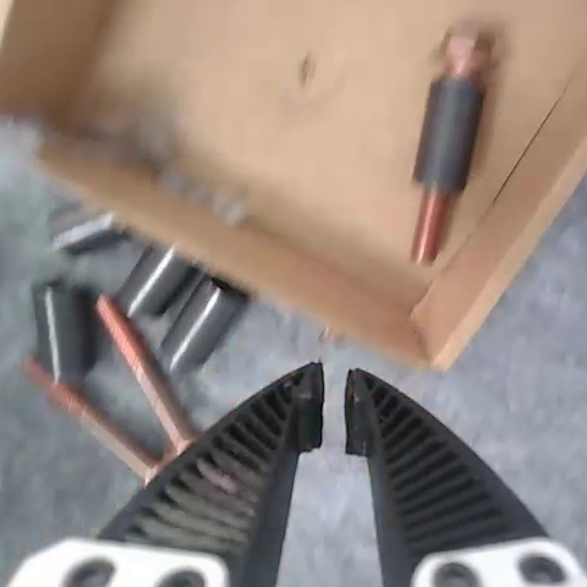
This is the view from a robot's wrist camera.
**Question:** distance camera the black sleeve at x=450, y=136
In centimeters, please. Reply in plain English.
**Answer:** Along the camera's viewing axis, the black sleeve at x=450, y=136 is 18.6 centimeters out.

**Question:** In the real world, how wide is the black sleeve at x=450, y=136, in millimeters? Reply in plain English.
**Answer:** To grasp the black sleeve at x=450, y=136, the gripper must open about 18 millimeters.

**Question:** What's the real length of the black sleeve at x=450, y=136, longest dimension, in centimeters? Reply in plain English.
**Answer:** Taking its longest dimension, the black sleeve at x=450, y=136 measures about 3.7 centimeters.

